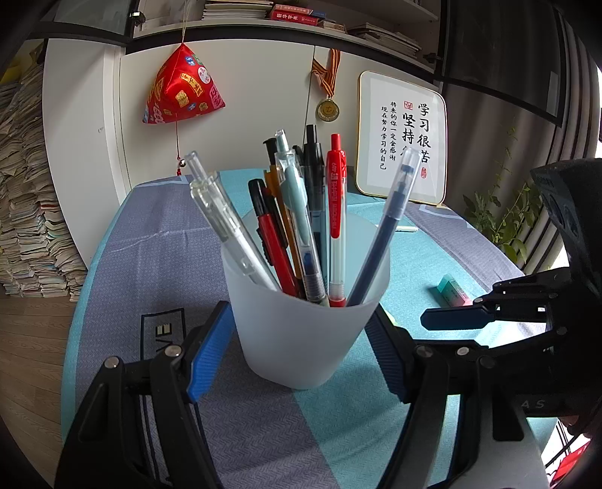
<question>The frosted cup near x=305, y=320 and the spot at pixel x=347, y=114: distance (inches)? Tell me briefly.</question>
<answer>Around 27.4in.</answer>
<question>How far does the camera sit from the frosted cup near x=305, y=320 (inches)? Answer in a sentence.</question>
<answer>The frosted cup near x=305, y=320 sits about 3.1in away.</answer>
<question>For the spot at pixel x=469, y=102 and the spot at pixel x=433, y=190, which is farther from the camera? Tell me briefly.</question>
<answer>Farther: the spot at pixel x=469, y=102</answer>
